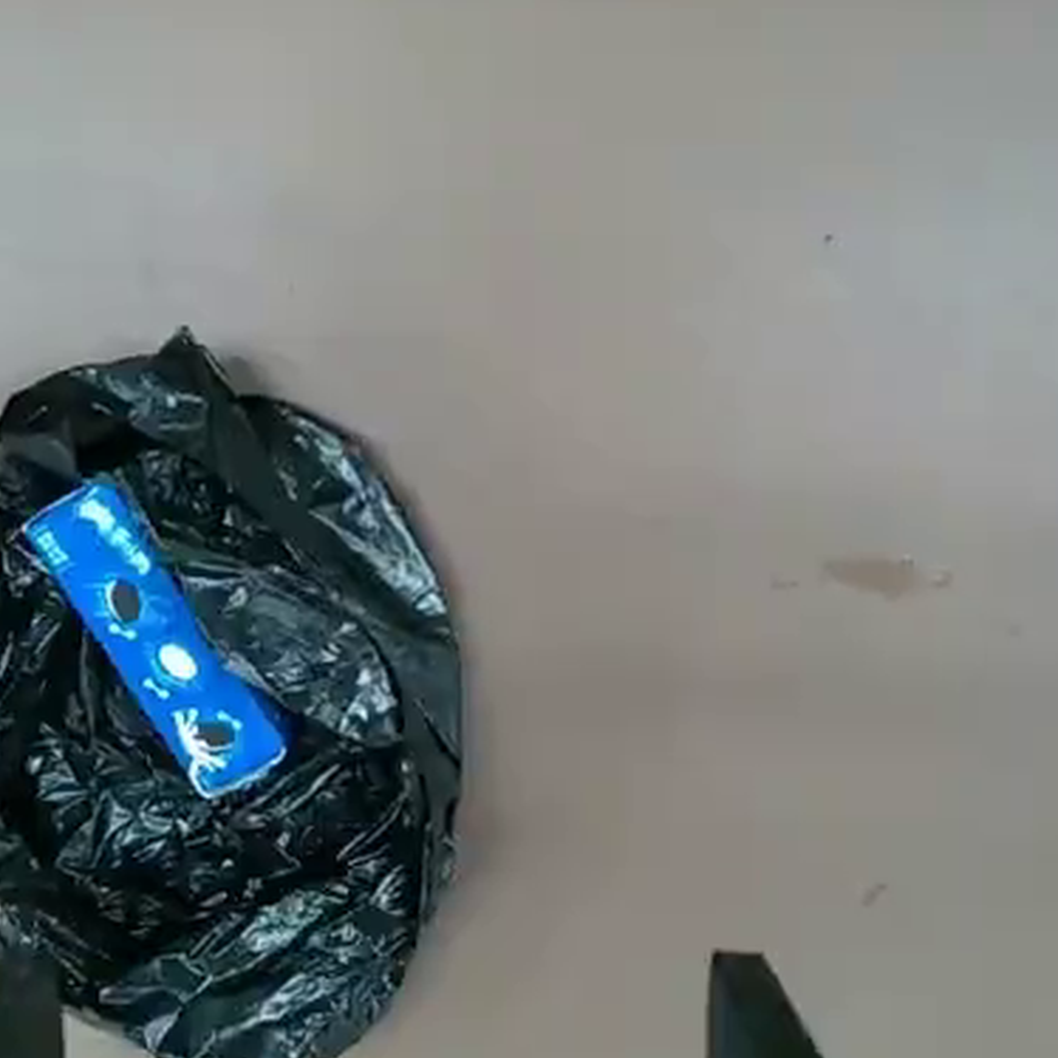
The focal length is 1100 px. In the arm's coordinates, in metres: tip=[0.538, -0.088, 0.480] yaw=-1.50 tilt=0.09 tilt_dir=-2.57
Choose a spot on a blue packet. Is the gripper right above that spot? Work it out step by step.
Blue packet: pixel (222, 731)
Going straight down, the gripper lands at: (411, 536)
Offset right in the image ≈ -0.102 m
Offset up in the image ≈ -0.100 m
Image right, in the arm's axes = (cos(yaw), sin(yaw)) = (cos(-1.50), sin(-1.50)) = (0.071, -0.997)
Image up, in the arm's axes = (-sin(yaw), cos(yaw)) = (0.997, 0.071)
Move = offset right × image right + offset up × image up = -0.102 × (0.071, -0.997) + (-0.100) × (0.997, 0.071) = (-0.107, 0.095) m
Target = tip + move = (0.538, -0.088) + (-0.107, 0.095) = (0.431, 0.007) m
Length of the move = √((-0.107)² + 0.095²) = 0.143 m
Lined up (within 0.02 m)? 0.143 ≥ 0.02, so no
